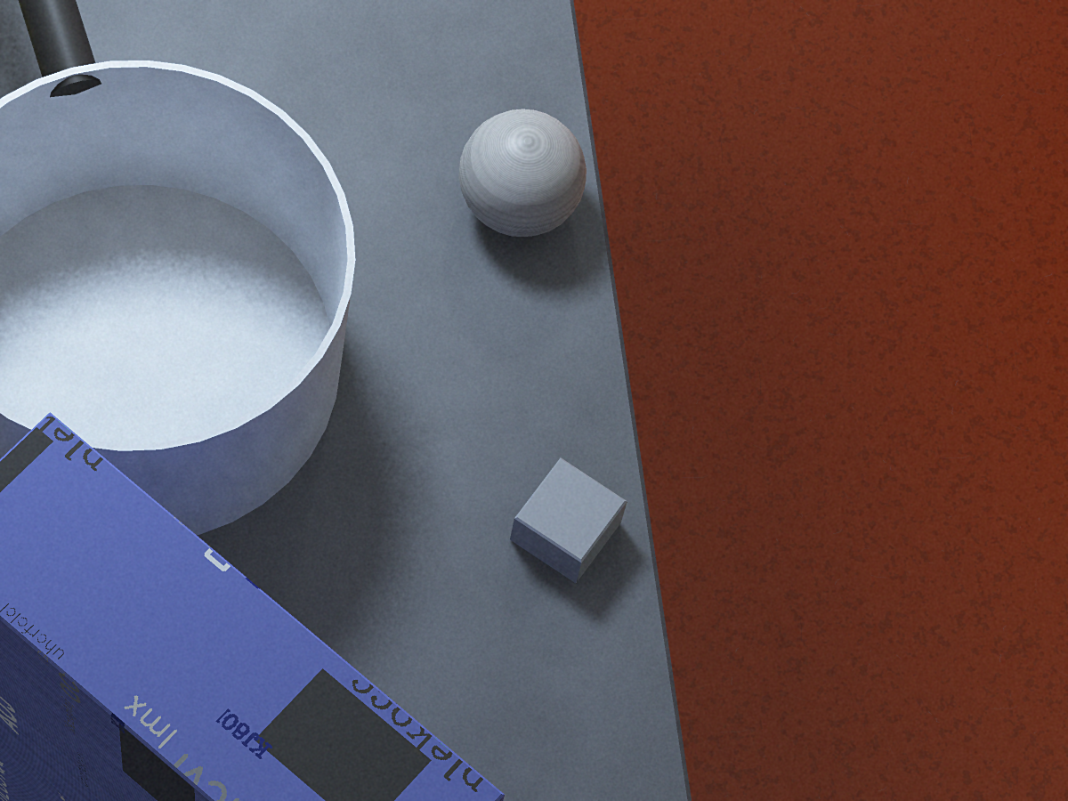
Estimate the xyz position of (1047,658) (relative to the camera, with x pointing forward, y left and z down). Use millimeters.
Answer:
(2196, -353, 177)

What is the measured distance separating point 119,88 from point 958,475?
1.092 m

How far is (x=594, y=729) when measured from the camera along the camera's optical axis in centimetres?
126.2

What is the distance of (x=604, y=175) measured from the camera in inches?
91.65

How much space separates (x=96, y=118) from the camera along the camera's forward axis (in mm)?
1293

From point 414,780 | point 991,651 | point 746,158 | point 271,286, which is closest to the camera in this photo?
point 414,780

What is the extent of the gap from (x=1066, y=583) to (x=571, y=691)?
1017 millimetres

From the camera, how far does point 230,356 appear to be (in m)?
1.314

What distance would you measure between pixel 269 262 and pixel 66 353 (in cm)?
9.3

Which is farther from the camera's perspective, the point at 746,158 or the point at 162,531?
the point at 746,158

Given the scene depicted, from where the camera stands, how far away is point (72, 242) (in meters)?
1.330

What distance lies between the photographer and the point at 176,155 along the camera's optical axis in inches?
52.02

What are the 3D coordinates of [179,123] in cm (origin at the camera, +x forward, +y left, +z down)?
(129.9, 14.4, -11.3)

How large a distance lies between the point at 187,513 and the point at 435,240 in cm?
17.3

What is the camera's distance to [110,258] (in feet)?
4.357

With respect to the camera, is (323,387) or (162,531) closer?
(162,531)

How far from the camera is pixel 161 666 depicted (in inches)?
37.67

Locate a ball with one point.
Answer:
(522, 173)
